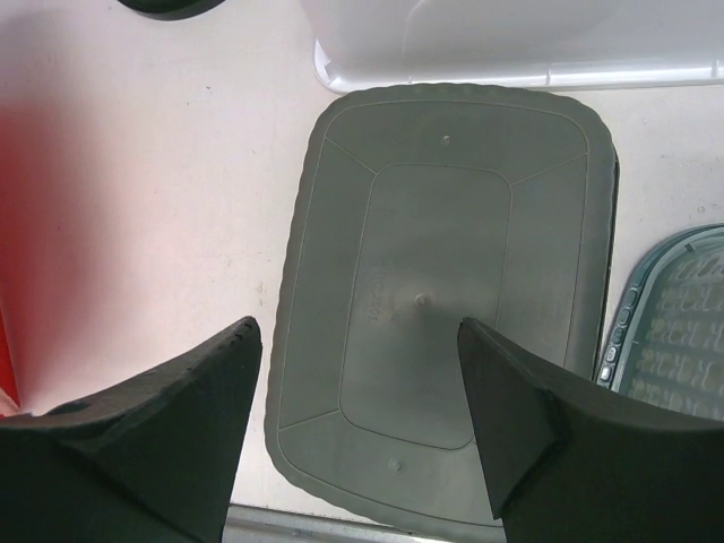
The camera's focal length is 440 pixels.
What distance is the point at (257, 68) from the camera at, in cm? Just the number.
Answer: 44
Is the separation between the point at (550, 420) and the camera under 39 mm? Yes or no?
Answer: No.
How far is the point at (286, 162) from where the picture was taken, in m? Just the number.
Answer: 0.42
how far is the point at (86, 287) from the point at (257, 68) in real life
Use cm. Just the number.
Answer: 30
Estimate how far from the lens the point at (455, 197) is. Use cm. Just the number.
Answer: 31
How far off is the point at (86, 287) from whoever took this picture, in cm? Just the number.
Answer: 48
